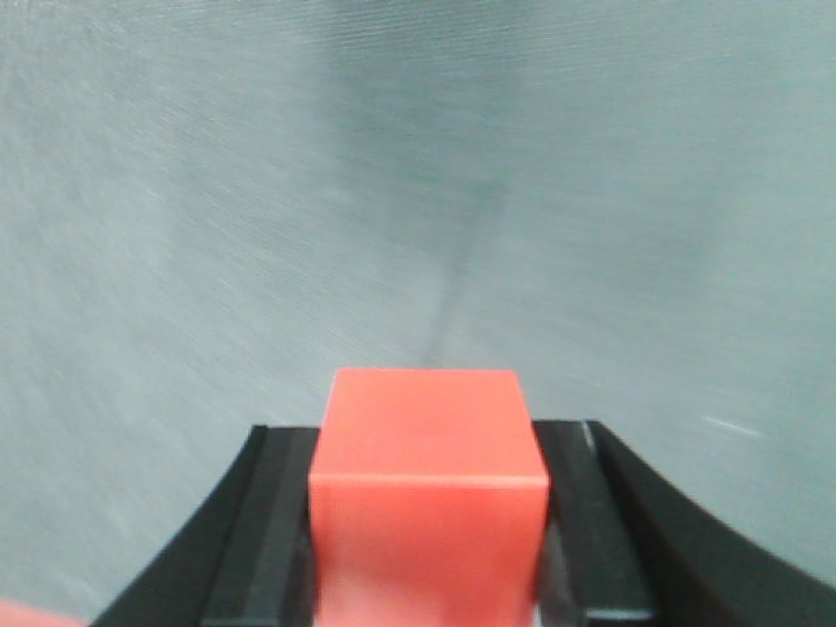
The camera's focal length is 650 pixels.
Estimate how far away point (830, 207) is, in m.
0.206
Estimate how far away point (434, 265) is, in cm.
21.8
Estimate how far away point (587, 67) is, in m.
0.203
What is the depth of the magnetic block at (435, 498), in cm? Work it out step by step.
Physical size ~ 3.3 cm
Opposite edges: (310, 498), (546, 498)
Size in pixels = 546 - 310 = 236 px
Distance from the camera = focal length * physical size / size in pixels = 650 * 3.3 / 236 = 9.1 cm
